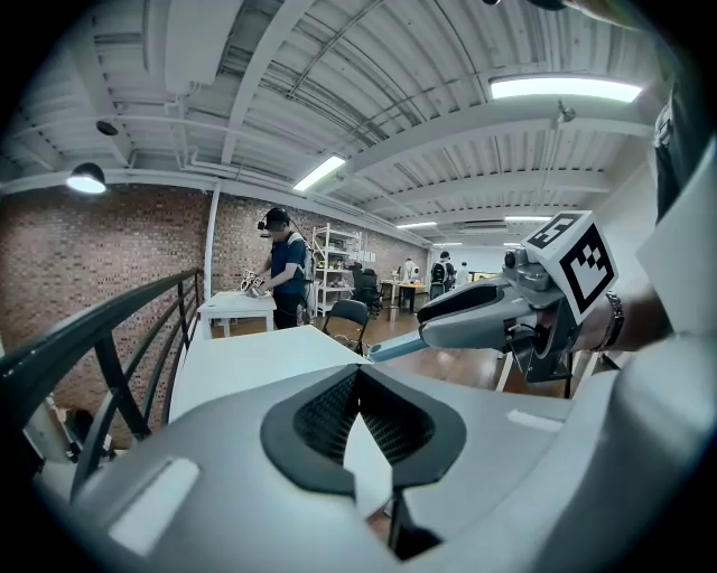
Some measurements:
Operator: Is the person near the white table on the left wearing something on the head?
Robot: Yes, dark headgear.
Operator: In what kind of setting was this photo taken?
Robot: An indoor workshop or laboratory.
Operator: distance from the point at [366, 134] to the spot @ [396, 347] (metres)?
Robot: 2.69 meters
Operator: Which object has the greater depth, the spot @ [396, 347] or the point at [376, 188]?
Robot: the point at [376, 188]
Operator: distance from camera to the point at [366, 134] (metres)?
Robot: 1.86 meters
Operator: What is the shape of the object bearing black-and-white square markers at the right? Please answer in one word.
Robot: Cube
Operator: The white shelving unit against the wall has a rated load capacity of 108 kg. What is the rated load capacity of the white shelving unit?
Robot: The rated load capacity of the white shelving unit is 108 kg.
